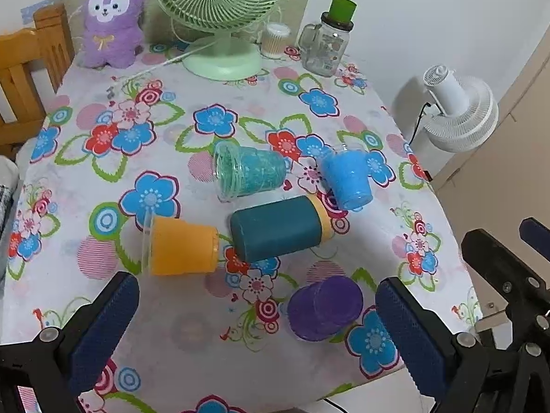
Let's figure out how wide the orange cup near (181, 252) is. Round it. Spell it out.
seven centimetres

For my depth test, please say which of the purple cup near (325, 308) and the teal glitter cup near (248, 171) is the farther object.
the teal glitter cup

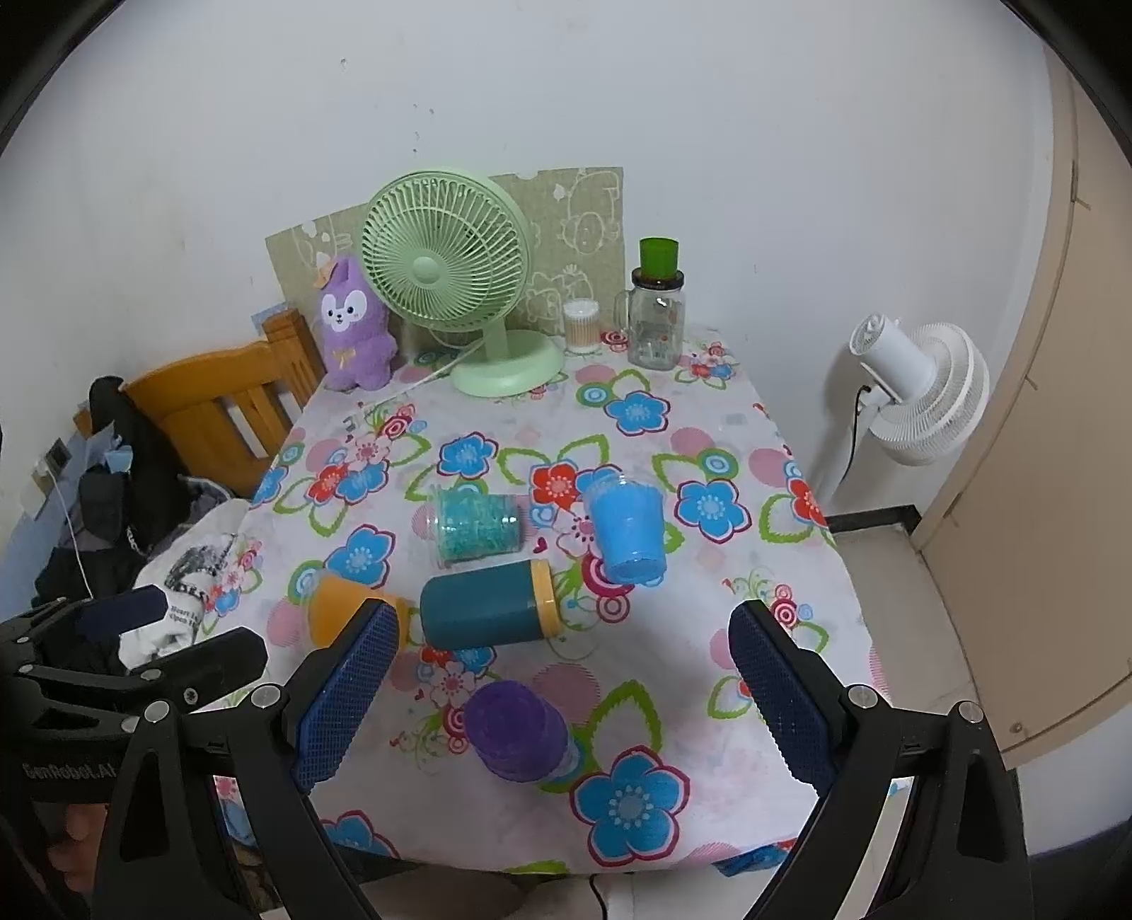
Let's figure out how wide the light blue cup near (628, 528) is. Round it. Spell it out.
six centimetres

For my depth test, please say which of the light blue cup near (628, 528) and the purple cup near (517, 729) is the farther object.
the light blue cup

